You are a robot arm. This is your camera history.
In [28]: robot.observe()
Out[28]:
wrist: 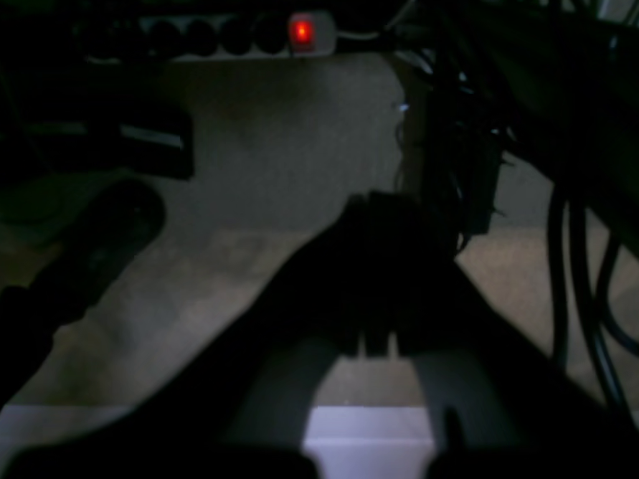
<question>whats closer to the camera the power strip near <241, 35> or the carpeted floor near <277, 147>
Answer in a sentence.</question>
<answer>The power strip sits closer.</answer>
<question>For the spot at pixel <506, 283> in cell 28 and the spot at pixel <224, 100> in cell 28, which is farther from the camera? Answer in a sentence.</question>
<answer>The spot at pixel <506, 283> in cell 28 is deeper.</answer>
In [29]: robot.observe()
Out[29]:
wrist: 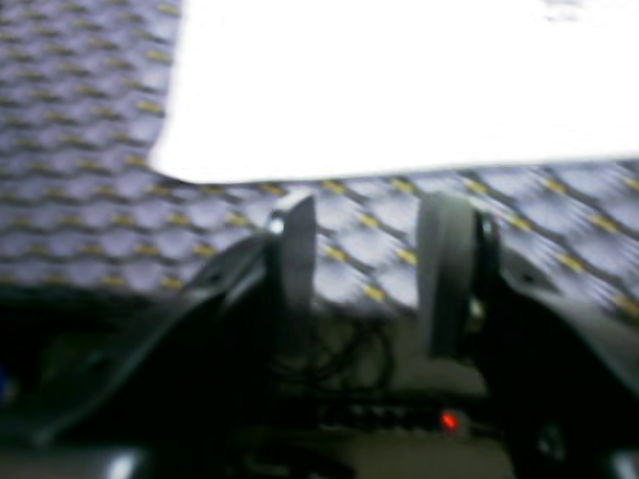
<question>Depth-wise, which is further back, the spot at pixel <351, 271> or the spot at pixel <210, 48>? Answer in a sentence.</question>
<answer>My answer is the spot at pixel <210, 48>.</answer>
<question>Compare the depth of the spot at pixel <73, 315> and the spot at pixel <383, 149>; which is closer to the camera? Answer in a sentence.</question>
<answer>The spot at pixel <383, 149> is nearer.</answer>
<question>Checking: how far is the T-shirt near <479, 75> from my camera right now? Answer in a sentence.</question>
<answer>Its depth is about 21.7 centimeters.</answer>
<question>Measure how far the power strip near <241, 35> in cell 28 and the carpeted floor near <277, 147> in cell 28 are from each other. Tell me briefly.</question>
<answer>Around 21.6 centimeters.</answer>
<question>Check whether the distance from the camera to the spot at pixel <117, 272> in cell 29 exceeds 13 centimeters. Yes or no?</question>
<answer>yes</answer>
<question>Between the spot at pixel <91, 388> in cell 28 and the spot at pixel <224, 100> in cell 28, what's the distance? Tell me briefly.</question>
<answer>92.4 centimeters</answer>
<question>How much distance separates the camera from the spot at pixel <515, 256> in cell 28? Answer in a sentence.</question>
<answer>The camera is 76.5 centimeters from the spot at pixel <515, 256> in cell 28.</answer>
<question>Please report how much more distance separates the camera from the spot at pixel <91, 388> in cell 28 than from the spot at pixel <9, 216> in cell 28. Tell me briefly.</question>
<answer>29.9 centimeters, approximately.</answer>
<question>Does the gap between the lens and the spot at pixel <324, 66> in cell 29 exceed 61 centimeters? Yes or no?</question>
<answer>no</answer>
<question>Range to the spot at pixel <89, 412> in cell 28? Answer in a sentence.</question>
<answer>It's roughly 120.3 centimeters from the lens.</answer>
